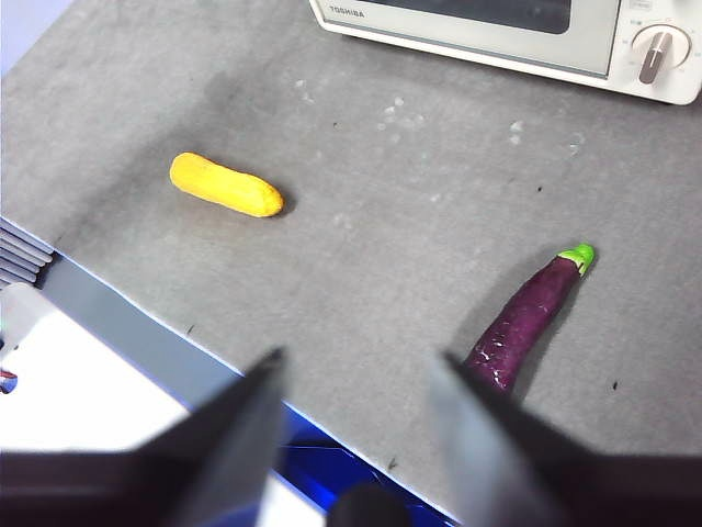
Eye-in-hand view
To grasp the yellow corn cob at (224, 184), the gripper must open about 4 cm.
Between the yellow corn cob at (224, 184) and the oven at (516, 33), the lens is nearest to the oven.
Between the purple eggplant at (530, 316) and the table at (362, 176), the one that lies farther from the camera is the table.
